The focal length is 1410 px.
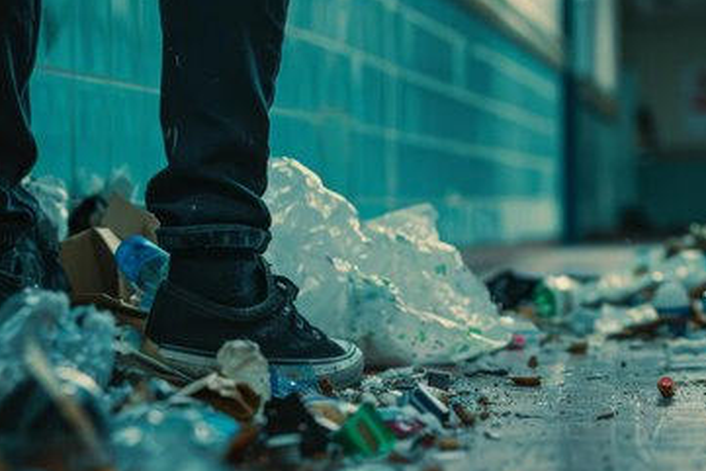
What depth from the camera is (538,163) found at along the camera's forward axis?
25.0 feet

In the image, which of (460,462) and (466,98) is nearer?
(460,462)

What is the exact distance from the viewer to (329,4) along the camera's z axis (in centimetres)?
337

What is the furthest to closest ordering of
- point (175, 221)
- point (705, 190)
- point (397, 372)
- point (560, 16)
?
point (705, 190) > point (560, 16) > point (397, 372) > point (175, 221)

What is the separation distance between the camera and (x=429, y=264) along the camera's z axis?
240cm

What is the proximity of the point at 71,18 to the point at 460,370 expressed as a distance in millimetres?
809

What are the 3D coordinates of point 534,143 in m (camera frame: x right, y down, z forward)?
(0.97, -0.49, 7.48)

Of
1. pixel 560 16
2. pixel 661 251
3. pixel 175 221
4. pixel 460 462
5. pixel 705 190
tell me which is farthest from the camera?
pixel 705 190

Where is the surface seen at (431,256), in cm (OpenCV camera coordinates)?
(13, 4, 241)

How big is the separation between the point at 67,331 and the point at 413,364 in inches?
30.6

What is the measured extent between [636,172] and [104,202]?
542 inches

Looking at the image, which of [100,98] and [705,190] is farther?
[705,190]

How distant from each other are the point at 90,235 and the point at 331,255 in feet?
1.33

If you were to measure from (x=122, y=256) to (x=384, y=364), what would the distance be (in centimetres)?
44

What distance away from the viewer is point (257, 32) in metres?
1.50

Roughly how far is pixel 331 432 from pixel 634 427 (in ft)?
1.21

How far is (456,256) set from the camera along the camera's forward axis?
2.47 m

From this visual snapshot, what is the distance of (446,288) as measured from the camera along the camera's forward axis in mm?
2405

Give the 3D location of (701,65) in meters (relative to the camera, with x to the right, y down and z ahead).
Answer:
(3.88, -1.89, 15.52)

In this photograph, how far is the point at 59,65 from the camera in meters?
2.16

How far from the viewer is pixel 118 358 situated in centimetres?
157

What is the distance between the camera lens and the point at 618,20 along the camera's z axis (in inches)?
538

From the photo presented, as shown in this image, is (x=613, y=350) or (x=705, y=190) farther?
(x=705, y=190)
